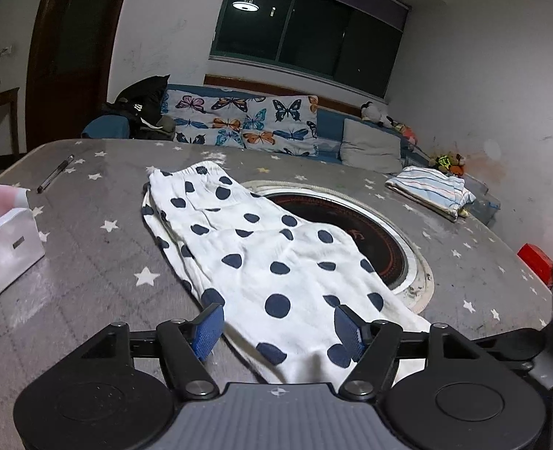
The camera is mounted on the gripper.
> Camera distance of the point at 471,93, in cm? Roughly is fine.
Somewhere near 164 cm.
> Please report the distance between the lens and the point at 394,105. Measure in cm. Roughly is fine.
Roughly 263 cm from the viewpoint.
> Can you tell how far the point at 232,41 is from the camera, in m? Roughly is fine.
Estimated at 2.19 m.
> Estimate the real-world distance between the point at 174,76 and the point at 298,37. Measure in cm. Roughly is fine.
Roughly 139 cm in a straight line.
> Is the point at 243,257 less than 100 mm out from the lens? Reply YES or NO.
NO.
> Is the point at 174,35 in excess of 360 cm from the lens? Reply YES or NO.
NO.
